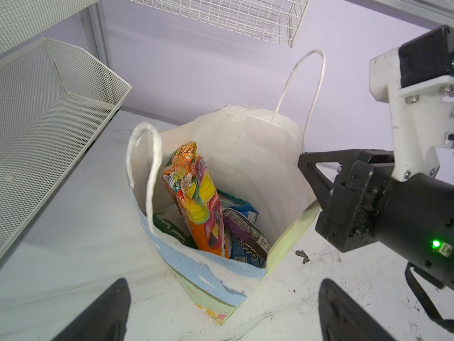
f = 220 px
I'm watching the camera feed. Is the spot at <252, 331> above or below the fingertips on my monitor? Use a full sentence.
In the picture, the spot at <252, 331> is below the fingertips.
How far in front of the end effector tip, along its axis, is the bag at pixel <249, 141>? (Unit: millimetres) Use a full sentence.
To be level with the bag at pixel <249, 141>, the gripper must still advance 240 mm.
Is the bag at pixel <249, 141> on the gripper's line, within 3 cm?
Nope.
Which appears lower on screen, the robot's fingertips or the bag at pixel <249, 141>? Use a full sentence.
The robot's fingertips are lower in the 2D image.
